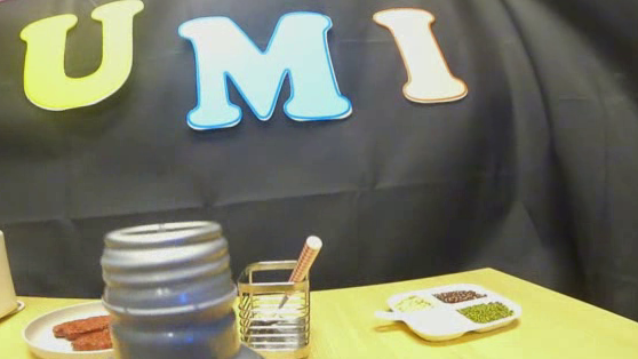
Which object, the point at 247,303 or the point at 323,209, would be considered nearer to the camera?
the point at 247,303

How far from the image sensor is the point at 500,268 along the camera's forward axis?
763 mm

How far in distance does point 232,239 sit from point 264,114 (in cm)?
28.6

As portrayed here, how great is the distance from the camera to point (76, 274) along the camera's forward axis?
0.621m

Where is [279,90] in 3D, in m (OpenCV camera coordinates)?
(-0.071, -0.205, 0.740)

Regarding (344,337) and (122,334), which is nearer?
(122,334)

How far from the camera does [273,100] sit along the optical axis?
73.4 centimetres

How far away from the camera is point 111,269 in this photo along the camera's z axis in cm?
7.0

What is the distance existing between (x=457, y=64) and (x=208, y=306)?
89.7 cm

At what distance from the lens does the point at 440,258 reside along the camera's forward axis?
74.6cm

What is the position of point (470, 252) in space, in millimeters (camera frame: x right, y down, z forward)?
(339, 162, 760)

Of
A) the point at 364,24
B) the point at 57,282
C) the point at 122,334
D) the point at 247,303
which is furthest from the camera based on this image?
the point at 364,24

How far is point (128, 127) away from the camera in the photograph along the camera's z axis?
26.70 inches

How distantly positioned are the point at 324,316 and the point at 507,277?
351 mm

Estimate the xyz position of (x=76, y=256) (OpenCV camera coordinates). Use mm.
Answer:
(-484, 174, 626)

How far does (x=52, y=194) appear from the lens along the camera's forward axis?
632 millimetres

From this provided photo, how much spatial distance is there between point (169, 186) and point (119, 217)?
125mm

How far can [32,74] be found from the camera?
65.0 centimetres

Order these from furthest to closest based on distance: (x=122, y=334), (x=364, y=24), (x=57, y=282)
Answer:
(x=364, y=24) > (x=57, y=282) > (x=122, y=334)

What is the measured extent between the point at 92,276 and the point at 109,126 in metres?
0.361

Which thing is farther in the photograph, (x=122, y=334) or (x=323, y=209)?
(x=323, y=209)

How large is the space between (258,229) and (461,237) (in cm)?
42.9

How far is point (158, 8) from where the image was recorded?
0.729 meters
